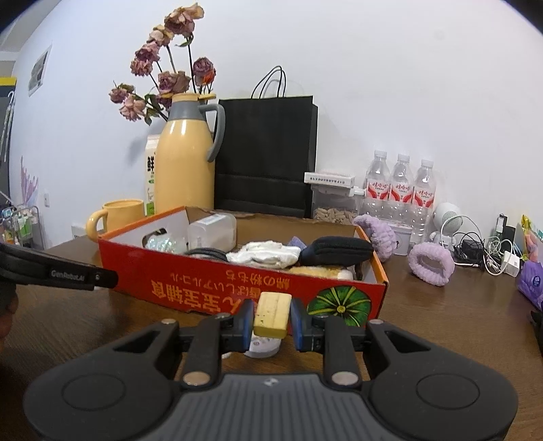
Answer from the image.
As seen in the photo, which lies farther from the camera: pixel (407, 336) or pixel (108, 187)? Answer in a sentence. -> Of pixel (407, 336) and pixel (108, 187), the camera is farther from pixel (108, 187).
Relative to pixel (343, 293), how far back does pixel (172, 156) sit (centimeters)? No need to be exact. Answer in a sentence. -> The distance from the camera to pixel (172, 156) exceeds that to pixel (343, 293) by 25 cm.
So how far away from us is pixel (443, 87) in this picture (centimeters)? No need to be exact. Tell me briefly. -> The camera's distance to pixel (443, 87) comes out to 46 cm.
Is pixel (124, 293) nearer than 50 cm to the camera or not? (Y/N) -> Y
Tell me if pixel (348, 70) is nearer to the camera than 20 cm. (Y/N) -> N
